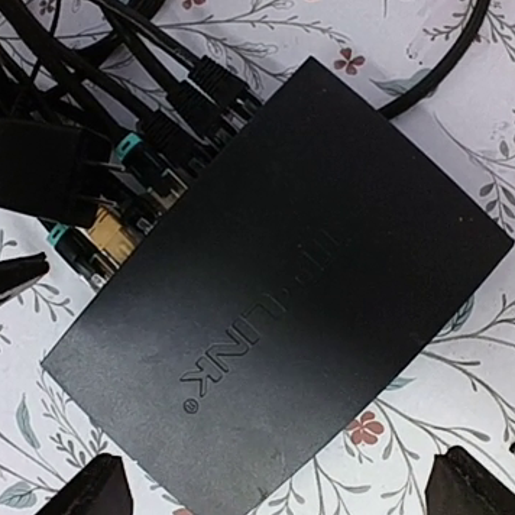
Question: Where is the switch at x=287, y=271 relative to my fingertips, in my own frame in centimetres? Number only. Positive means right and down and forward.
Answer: (0.4, -0.2, 8.4)

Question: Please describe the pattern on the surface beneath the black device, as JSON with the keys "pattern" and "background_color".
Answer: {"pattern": "floral", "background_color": "white"}

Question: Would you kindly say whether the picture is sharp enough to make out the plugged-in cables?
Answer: Yes, they are clear enough to see.

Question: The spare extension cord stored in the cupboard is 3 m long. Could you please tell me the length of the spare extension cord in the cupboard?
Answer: 3 m

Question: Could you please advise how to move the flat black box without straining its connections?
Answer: Unplug the cables first, then lift gently.

